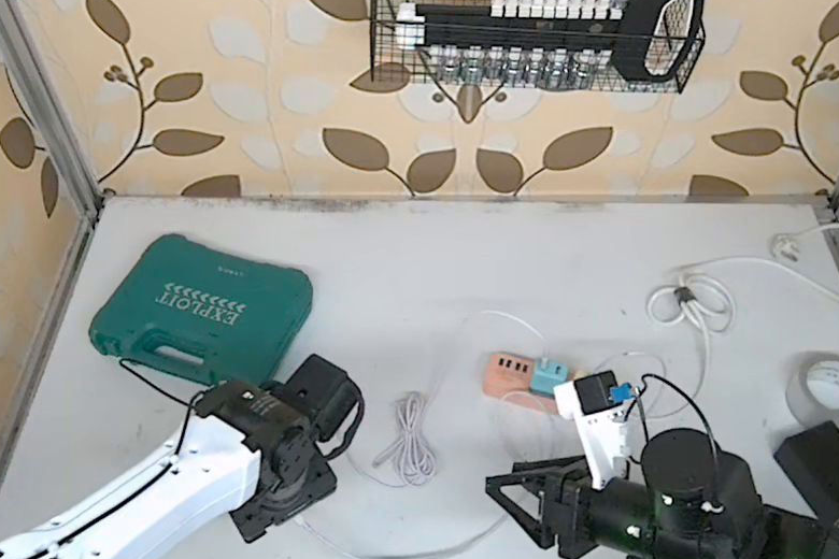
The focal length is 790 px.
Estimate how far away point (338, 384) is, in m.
0.69
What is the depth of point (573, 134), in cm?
116.8
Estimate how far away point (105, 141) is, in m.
1.20
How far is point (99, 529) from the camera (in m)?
0.48
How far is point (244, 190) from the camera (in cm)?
125.7
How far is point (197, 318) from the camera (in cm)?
103.3
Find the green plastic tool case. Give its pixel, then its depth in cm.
(178, 303), 104.1 cm
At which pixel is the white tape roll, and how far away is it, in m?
(828, 387), 1.008 m
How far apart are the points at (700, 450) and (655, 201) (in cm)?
74.4
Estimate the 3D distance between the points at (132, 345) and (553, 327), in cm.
55.0
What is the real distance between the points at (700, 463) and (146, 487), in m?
0.37
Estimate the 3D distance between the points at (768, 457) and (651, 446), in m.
0.46
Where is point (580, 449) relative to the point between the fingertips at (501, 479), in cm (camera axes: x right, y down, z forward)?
5.6, -4.4, -7.5
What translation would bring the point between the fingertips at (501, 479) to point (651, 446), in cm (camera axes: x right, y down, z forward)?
9.4, -6.1, -14.5
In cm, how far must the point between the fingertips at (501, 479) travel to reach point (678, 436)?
19.7
